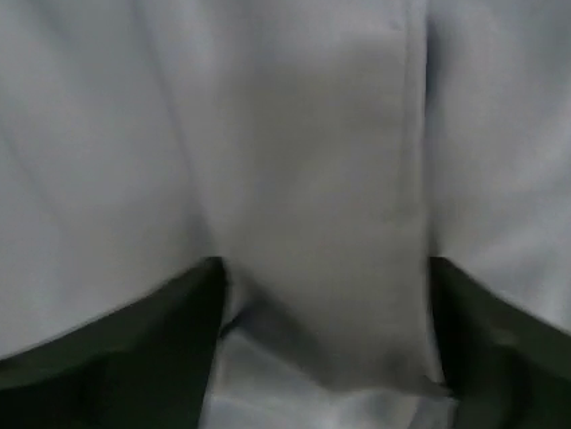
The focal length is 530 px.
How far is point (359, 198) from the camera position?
0.155 meters

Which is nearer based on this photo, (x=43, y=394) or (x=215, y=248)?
(x=43, y=394)

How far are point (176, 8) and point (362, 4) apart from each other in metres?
0.051

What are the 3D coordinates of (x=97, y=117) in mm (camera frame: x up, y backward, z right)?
(30, -168, -57)

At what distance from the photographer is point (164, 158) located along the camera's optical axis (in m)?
0.167

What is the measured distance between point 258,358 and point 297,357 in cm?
1.3

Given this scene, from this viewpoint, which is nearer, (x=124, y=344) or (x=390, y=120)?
(x=124, y=344)

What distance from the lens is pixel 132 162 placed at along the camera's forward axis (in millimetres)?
170

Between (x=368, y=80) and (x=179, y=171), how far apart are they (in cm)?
6.5

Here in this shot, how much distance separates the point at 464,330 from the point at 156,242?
4.21 inches

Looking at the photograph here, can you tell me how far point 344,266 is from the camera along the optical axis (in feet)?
0.527

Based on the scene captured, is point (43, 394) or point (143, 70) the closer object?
point (43, 394)

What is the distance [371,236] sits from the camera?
157 mm

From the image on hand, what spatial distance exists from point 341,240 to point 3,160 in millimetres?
114

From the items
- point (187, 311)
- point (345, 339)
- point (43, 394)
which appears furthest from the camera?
point (345, 339)

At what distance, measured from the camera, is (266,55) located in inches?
5.78

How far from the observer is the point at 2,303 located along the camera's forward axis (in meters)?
0.196

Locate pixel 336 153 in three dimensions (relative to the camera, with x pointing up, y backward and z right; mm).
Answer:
(18, -152, 15)

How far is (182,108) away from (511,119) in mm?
94

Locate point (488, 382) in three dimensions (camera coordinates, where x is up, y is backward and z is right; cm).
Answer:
(-2.9, -8.7, 3.5)

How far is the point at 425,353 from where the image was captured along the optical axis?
0.162 metres

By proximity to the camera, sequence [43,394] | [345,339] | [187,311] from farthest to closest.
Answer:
[345,339] → [187,311] → [43,394]

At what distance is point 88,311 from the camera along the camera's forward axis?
18.7 cm
